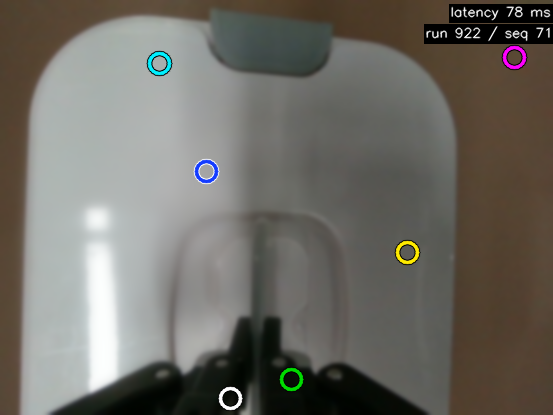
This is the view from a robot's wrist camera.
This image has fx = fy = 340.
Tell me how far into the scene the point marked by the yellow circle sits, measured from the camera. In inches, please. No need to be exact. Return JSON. {"value_in": 10}
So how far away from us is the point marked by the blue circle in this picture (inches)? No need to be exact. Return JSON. {"value_in": 9}
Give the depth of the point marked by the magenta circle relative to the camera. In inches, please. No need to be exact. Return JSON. {"value_in": 14}
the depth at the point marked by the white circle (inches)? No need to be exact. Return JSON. {"value_in": 4}
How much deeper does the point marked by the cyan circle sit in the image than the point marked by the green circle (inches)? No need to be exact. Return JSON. {"value_in": 4}
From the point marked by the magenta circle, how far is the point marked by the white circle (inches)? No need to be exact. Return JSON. {"value_in": 17}
